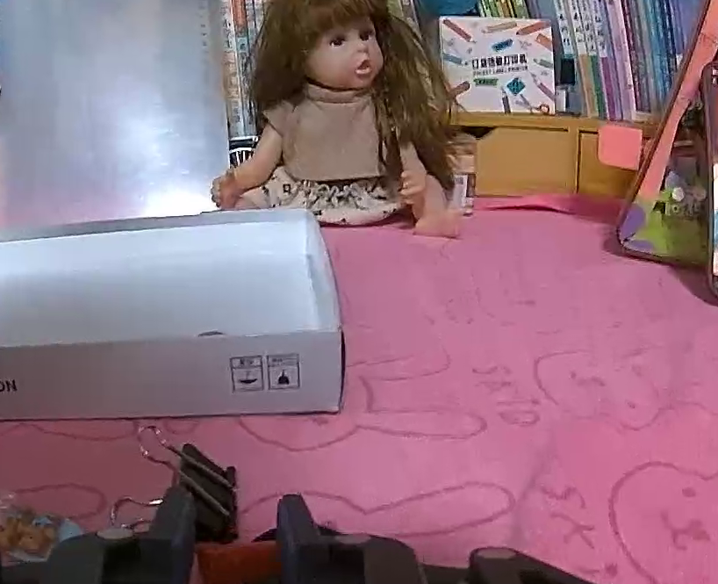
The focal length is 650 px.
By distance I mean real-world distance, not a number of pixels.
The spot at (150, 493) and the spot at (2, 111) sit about 0.486 m from each other.
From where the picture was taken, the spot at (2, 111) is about 0.536 m away.
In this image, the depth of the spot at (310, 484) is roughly 0.219 m.
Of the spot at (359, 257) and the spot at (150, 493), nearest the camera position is the spot at (150, 493).
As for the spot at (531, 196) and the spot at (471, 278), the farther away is the spot at (531, 196).
